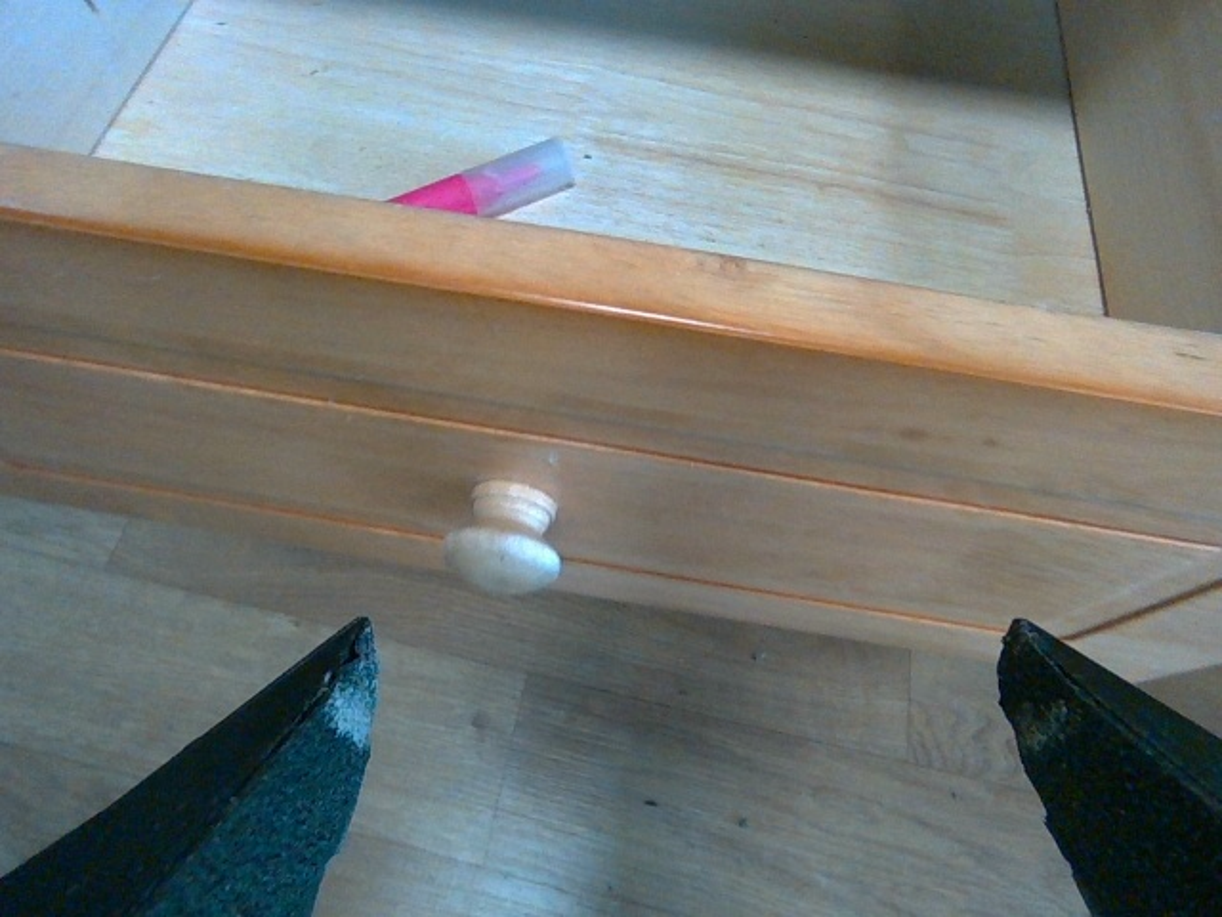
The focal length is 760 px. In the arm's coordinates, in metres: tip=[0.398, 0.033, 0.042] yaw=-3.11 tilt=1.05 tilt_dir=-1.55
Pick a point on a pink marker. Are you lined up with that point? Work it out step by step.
Pink marker: pixel (489, 186)
Going straight down, the gripper lands at: (604, 847)
Error right in the image ≈ -0.047 m
Error up in the image ≈ 0.169 m
Image right, in the arm's axes = (cos(yaw), sin(yaw)) = (cos(-3.11), sin(-3.11)) = (-1.000, -0.032)
Image up, in the arm's axes = (-sin(yaw), cos(yaw)) = (0.032, -1.000)
Move = error right * image right + error up * image up = -0.047 * (-1.000, -0.032) + 0.169 * (0.032, -1.000) = (0.052, -0.167) m
Goal = tip + move = (0.398, 0.033) + (0.052, -0.167) = (0.450, -0.134) m
Distance to move = sqrt(0.052^2 + (-0.167)^2) = 0.175 m
Lined up (within 0.02 m)? 0.175 >= 0.02, so no
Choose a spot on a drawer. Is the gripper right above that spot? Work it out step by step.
Drawer: pixel (631, 411)
Going straight down, the gripper lands at: (604, 847)
Error right in the image ≈ -0.005 m, ignoring height (the point only appears right of the landing spot because of the viewpoint)
Error up in the image ≈ 0.039 m
Image right, in the arm's axes = (cos(yaw), sin(yaw)) = (cos(-3.11), sin(-3.11)) = (-1.000, -0.032)
Image up, in the arm's axes = (-sin(yaw), cos(yaw)) = (0.032, -1.000)
Move = error right * image right + error up * image up = -0.005 * (-1.000, -0.032) + 0.039 * (0.032, -1.000) = (0.006, -0.039) m
Goal = tip + move = (0.398, 0.033) + (0.006, -0.039) = (0.404, -0.006) m
Distance to move = sqrt(0.006^2 + (-0.039)^2) = 0.039 m
Lined up (within 0.02 m)? 0.039 >= 0.02, so no
